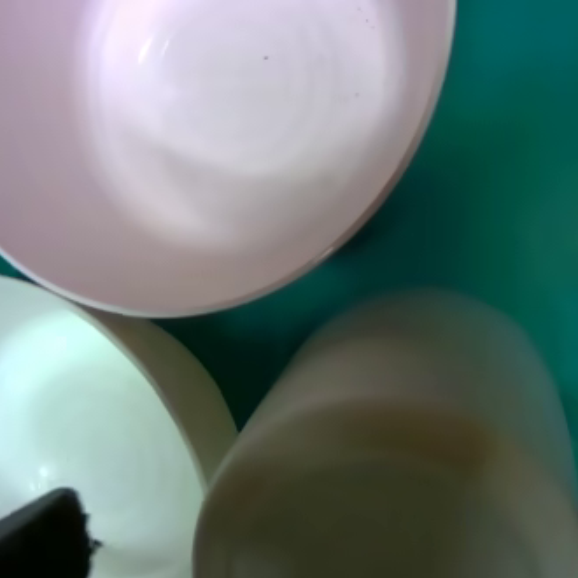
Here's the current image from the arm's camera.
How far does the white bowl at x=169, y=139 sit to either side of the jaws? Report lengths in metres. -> 0.048 m left
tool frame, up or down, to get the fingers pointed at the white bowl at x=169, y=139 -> up
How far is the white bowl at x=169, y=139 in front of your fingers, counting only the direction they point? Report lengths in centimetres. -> around 9.1 cm
